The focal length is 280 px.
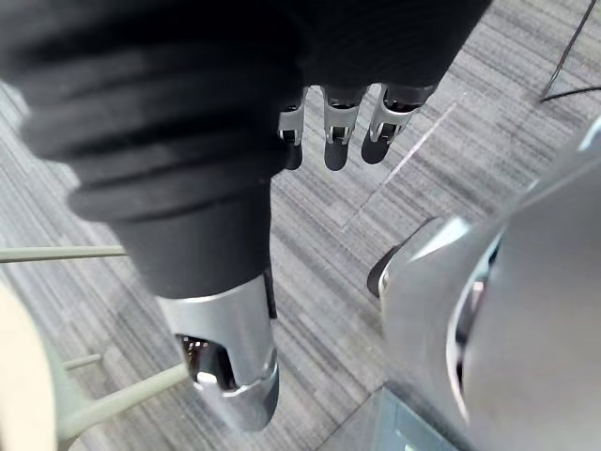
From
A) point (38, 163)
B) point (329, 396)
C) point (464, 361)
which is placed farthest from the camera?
point (38, 163)

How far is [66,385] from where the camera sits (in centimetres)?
31.2

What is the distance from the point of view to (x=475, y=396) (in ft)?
0.482

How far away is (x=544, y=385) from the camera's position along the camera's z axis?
0.109 metres

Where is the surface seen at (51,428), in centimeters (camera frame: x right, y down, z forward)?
(-25.7, 20.7, 30.0)

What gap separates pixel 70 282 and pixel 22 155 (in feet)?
1.663

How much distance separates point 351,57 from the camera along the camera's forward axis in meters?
0.060

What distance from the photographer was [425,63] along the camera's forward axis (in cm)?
6.3

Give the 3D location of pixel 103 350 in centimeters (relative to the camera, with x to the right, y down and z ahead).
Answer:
(-55.8, 34.3, 84.7)

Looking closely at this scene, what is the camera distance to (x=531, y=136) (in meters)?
0.500

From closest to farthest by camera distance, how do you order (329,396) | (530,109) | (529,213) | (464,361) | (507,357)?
(529,213) < (507,357) < (464,361) < (530,109) < (329,396)

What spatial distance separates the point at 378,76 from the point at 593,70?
0.675 metres

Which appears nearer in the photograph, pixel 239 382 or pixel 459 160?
pixel 239 382

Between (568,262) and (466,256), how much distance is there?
0.103 ft

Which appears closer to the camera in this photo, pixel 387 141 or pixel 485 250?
pixel 485 250

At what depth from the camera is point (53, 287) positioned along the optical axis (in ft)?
3.075

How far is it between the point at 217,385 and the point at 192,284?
0.081 feet

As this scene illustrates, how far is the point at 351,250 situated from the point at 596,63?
52.5 centimetres

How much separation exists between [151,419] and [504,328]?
0.934 m

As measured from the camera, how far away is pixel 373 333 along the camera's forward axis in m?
0.587

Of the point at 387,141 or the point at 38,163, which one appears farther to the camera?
the point at 38,163

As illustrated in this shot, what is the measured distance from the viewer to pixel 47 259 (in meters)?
0.502

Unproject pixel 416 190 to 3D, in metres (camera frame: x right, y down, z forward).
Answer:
(0.246, -0.089, 0.567)
